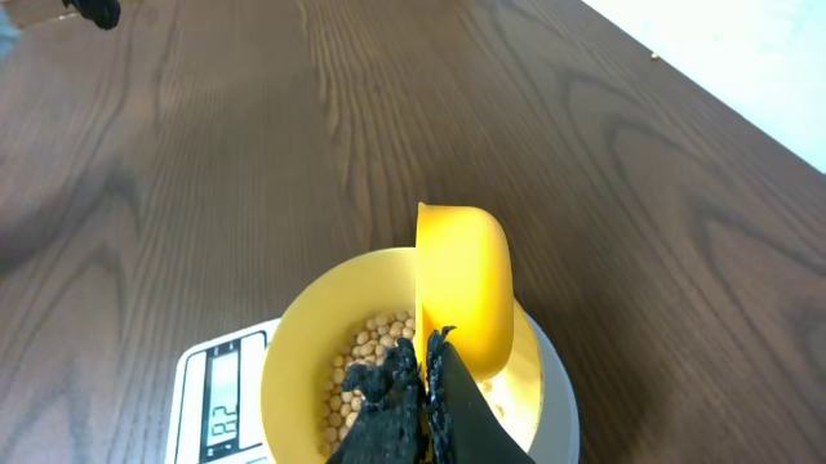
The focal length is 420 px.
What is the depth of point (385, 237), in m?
0.32
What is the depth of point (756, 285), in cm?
26.5
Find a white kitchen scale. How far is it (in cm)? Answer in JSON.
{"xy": [216, 433], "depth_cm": 22.9}
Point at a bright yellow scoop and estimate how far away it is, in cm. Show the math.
Pixel: (462, 258)
Opposite edges: (416, 292), (513, 294)
Size in pixels = sqrt((513 - 416)**2 + (294 - 292)**2) = 97 px
True size ~ 3.1 cm
Depth = focal length * true size / size in pixels = 420 * 3.1 / 97 = 13.4 cm
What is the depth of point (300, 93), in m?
0.47
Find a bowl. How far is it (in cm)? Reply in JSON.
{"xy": [365, 289], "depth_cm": 22.0}
